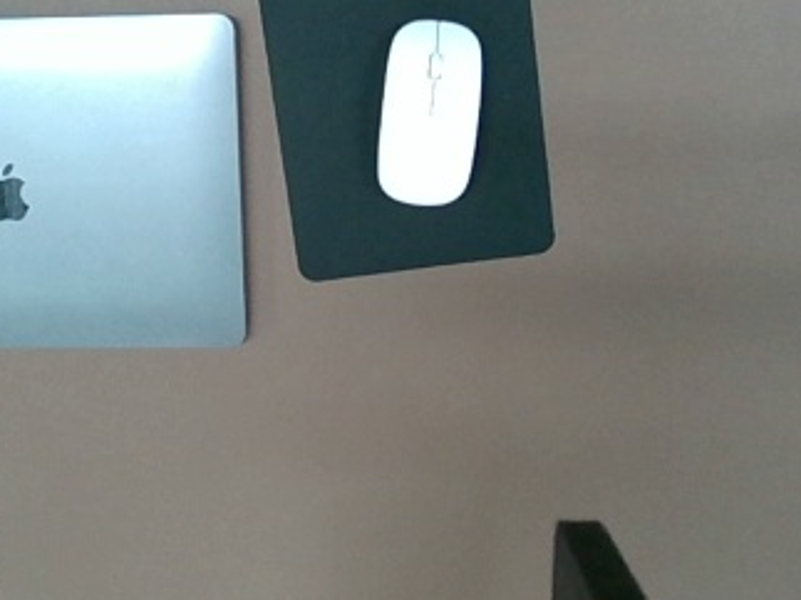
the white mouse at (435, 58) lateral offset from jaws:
Right by 7.1 cm.
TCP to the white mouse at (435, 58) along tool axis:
41.5 cm.
